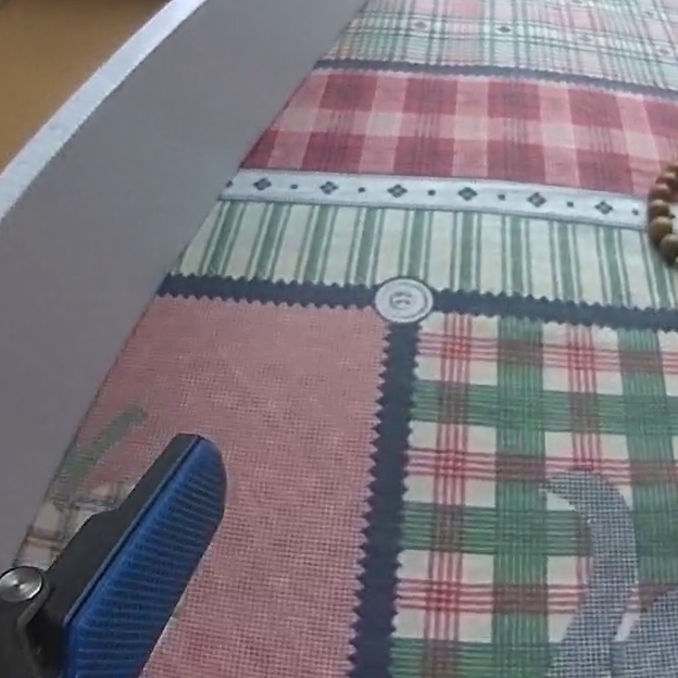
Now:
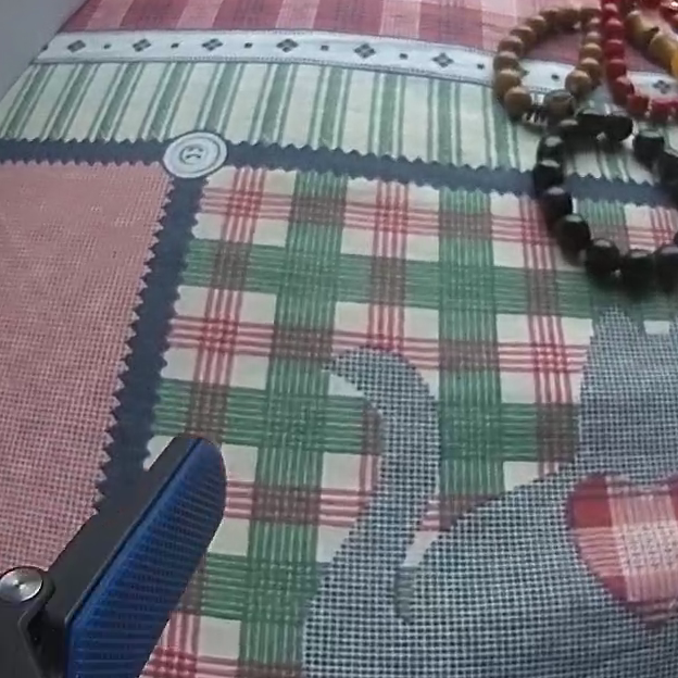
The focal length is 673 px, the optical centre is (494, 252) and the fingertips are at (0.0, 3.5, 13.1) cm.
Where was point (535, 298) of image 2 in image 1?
out of view
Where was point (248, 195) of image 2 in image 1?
[459, 339]
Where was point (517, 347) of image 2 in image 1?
out of view
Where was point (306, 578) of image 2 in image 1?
[542, 656]
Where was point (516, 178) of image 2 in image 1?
[677, 318]
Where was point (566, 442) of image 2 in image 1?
out of view
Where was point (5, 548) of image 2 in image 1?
[269, 650]
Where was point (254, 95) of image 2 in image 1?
[447, 243]
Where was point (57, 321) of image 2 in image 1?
[297, 452]
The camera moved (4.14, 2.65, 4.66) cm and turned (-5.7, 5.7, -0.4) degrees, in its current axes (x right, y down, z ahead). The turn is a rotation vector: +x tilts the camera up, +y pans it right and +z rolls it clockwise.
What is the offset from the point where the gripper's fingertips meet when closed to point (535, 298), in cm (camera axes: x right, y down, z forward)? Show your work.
Match in image 1: out of view, so can't triangulate
Depth ~ 21.2 cm
Right of the camera = (x - centre x) * depth / focal length = (535 - 494) * 21.2 / 673 = 1.3 cm
Down from the camera = (y - centre y) * depth / focal length = (298 - 252) * 21.2 / 673 = 1.4 cm
From the fingertips = (right, down, depth) - fingertips = (1.3, 1.4, 21.2) - (0.0, 3.5, 13.1) = (1.3, -2.1, 8.1) cm
Would closing now pinch that exact spot? no
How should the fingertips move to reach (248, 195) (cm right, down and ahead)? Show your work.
Match in image 1: (459, 339)
Lens distortion: too large to triangulate
Depth ~ 21.1 cm
Right of the camera ~ -8.1 cm
Down from the camera ~ -1.9 cm
From the fingertips = (right, down, depth) - fingertips = (-8.1, -1.9, 21.1) - (0.0, 3.5, 13.1) = (-8.1, -5.4, 8.0) cm
Would closing now pinch that exact spot? no
